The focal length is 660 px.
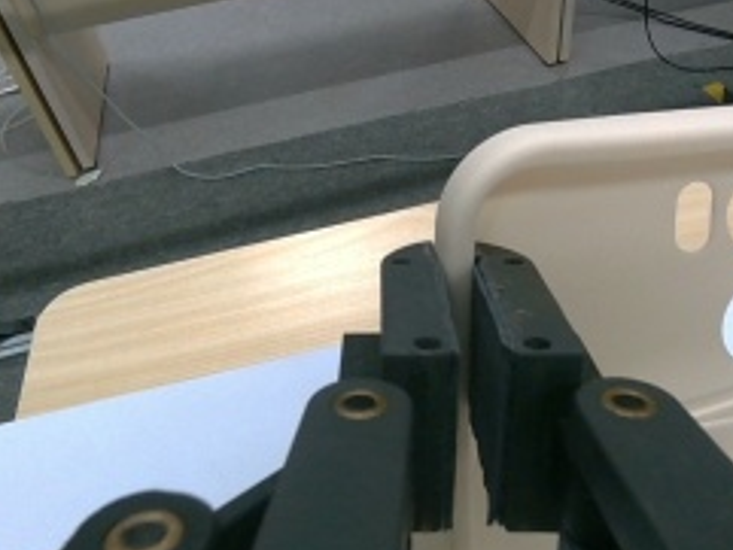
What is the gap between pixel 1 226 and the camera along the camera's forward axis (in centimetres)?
145.7

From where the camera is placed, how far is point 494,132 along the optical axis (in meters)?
1.494

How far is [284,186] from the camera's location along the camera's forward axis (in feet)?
4.733

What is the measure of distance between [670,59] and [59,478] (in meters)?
1.707

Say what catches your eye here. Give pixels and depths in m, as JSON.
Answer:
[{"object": "phone case", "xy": [679, 299], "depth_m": 0.147}]

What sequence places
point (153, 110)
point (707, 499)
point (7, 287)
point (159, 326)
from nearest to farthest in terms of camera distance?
point (707, 499) < point (159, 326) < point (7, 287) < point (153, 110)

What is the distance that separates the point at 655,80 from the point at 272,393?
1.549 metres

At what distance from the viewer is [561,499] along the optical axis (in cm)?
7.5

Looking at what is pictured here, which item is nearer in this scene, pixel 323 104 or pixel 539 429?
pixel 539 429

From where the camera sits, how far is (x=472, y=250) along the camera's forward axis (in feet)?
0.341

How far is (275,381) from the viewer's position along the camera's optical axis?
280 mm

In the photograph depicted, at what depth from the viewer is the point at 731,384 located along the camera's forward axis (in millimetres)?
165

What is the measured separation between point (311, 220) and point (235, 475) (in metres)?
1.125

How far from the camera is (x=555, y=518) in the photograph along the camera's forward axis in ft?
0.256

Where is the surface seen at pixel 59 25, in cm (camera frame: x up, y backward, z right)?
(50.4, -133.6, -61.8)

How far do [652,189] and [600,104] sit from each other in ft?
4.970

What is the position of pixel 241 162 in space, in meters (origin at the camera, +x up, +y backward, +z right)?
(0.261, -1.529, -0.286)

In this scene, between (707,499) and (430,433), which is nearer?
(707,499)
